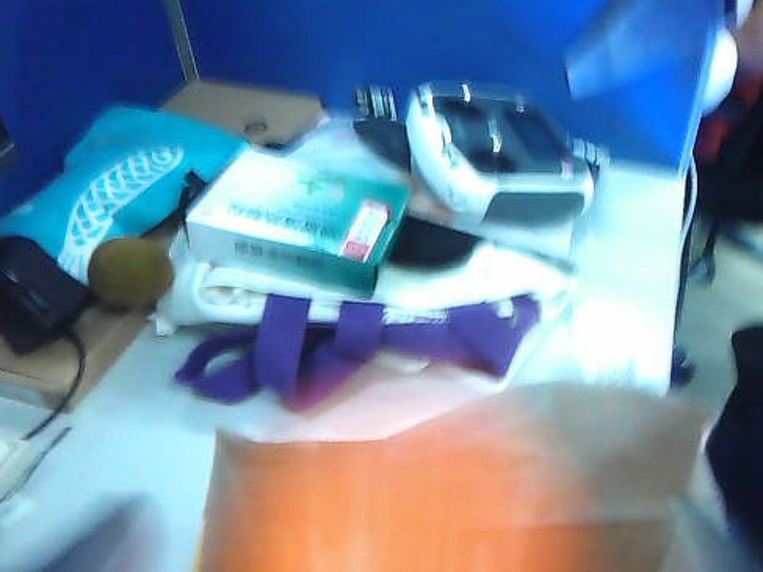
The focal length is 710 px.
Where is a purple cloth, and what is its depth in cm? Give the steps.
Location: (300, 359)
Endpoints: (192, 352), (514, 354)
Apparent span = sqrt((514 - 192)^2 + (354 - 352)^2) = 322 px
Real span: about 24.5 cm
Distance from the camera = focal length * real span / apparent span = 710 * 24.5 / 322 = 54.0 cm
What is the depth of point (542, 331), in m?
0.60
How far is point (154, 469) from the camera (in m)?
0.50
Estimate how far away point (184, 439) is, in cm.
52.0
